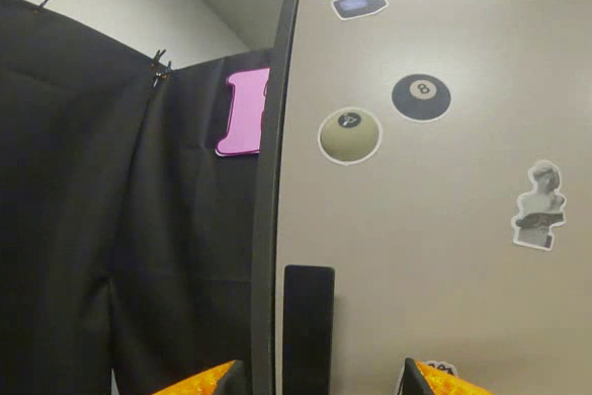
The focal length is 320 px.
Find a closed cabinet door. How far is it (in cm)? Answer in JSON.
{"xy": [487, 284], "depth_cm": 18.5}
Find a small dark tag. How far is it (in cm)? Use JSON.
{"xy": [359, 6], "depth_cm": 23.7}
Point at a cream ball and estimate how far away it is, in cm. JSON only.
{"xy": [349, 136], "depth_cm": 22.4}
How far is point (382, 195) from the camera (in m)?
0.212
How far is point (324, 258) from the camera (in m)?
0.219
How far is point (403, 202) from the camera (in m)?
0.207
